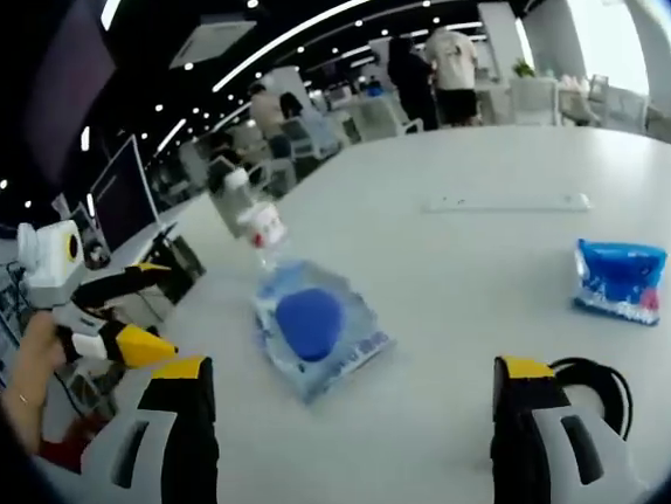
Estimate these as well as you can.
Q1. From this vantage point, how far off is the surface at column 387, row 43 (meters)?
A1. Roughly 2.02 m

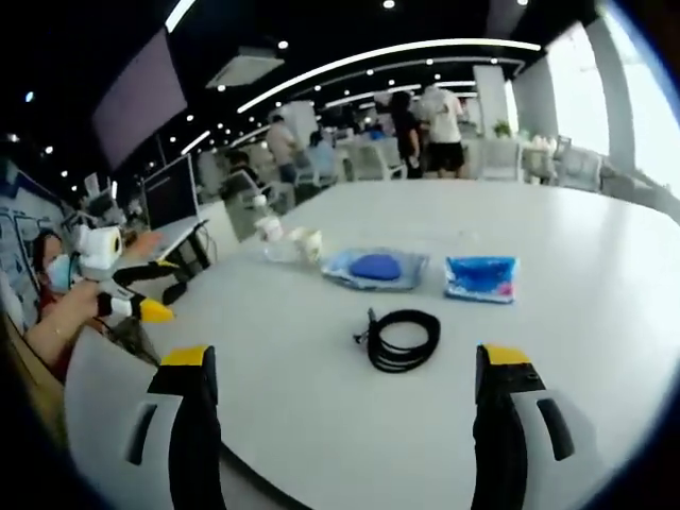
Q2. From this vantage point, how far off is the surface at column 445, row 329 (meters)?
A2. Roughly 0.29 m

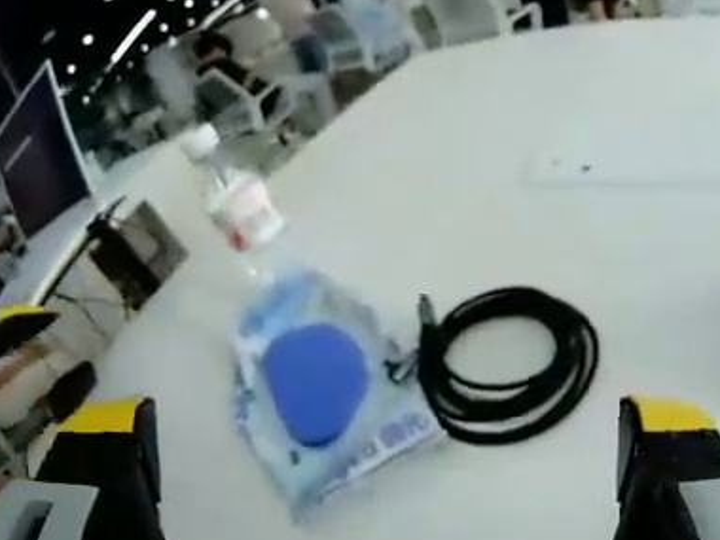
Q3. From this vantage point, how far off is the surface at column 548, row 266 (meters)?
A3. Roughly 0.27 m

